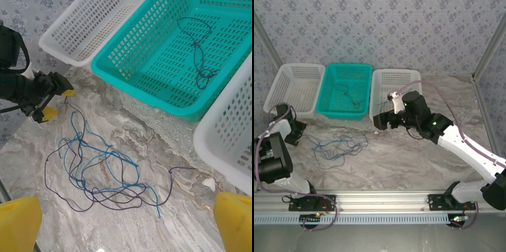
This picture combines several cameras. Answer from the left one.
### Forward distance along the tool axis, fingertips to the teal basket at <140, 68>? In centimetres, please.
44 centimetres

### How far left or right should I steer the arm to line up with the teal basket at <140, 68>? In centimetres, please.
right: 4 centimetres

